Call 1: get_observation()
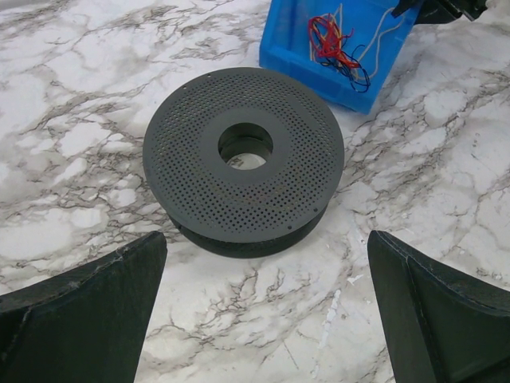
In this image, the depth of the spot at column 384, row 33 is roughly 42 centimeters.
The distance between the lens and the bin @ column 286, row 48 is 43 centimeters.
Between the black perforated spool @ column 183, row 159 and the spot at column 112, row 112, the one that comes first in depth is the black perforated spool @ column 183, row 159.
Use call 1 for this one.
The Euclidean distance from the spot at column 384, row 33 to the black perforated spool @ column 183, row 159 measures 29 centimeters.
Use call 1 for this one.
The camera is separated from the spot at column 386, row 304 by 12 centimeters.
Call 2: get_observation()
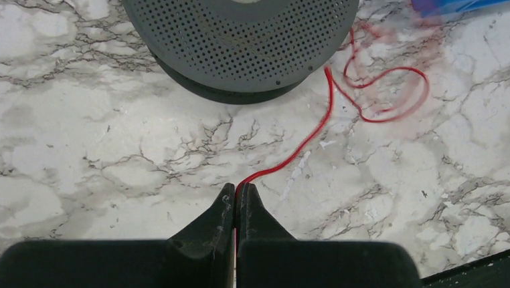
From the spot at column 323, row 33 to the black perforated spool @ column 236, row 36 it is 7 centimeters.
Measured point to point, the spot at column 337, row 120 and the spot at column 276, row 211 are 12 centimeters apart.
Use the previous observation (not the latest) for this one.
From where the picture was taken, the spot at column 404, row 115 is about 44 centimeters away.
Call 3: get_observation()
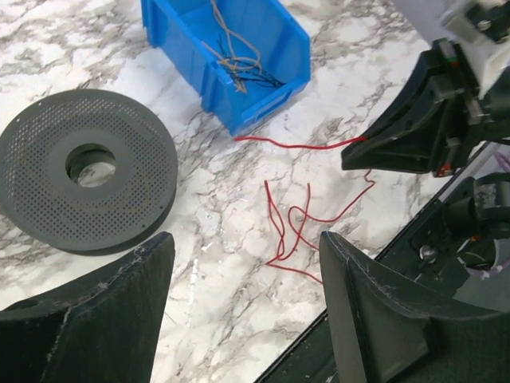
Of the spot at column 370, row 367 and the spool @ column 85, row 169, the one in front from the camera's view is the spot at column 370, row 367.
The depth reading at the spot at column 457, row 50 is 25 centimeters.
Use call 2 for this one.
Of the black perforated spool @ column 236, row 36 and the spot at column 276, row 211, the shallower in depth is the black perforated spool @ column 236, row 36.
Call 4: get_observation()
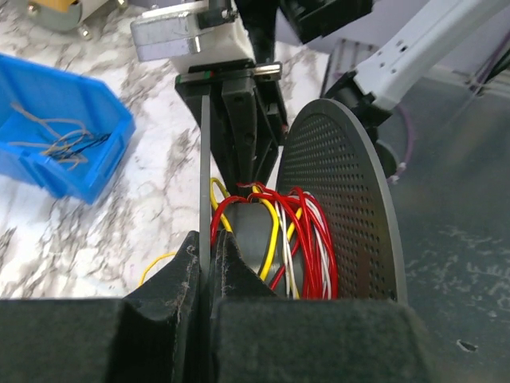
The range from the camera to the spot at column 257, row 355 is 3 centimeters.
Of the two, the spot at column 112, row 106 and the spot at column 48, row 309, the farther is the spot at column 112, row 106.
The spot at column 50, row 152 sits 53 centimeters from the camera.
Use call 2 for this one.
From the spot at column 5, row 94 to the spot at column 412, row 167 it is 42 centimeters.
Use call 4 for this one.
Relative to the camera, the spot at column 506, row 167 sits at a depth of 64 centimeters.
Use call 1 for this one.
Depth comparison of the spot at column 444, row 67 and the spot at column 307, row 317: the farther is the spot at column 444, row 67.
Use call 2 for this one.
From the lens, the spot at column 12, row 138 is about 27 centimeters away.
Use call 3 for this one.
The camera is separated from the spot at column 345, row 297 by 10 centimeters.
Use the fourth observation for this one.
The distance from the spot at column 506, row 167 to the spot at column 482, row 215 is 13 centimeters.
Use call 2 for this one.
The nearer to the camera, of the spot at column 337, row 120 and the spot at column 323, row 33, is the spot at column 323, row 33.
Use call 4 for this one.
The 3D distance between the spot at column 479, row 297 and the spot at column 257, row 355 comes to 59 centimeters.
